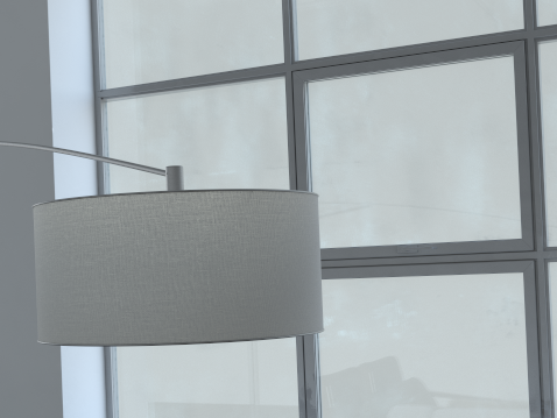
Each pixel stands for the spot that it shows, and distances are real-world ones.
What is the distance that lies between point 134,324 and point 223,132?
1596 cm

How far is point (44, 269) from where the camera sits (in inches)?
56.7

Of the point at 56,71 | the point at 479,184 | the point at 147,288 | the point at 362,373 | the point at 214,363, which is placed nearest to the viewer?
the point at 147,288

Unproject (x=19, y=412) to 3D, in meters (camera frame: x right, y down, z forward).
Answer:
(-1.06, 0.84, 4.14)

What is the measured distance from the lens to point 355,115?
18613 mm

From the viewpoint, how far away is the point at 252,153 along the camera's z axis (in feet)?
53.7

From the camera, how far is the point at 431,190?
60.9ft

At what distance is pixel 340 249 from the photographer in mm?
3976

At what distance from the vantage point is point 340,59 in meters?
4.01

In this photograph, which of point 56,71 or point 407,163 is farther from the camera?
point 407,163

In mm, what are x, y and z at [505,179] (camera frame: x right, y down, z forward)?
(4127, -520, 19499)

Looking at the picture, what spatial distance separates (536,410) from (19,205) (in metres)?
2.15

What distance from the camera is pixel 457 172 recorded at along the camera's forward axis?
752 inches

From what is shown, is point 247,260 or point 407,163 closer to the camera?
point 247,260

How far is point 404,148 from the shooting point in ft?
60.6

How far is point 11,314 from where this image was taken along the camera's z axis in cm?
418

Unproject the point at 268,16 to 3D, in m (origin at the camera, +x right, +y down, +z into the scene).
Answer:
(-0.19, -3.31, 18.06)

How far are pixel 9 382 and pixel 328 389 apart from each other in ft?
44.3

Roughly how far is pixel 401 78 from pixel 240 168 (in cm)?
402

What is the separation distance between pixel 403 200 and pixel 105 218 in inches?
679

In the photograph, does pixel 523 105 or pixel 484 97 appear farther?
pixel 484 97

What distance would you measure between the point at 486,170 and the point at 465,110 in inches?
46.5

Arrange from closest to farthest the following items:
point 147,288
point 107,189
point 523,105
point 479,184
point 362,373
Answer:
point 147,288
point 523,105
point 107,189
point 362,373
point 479,184
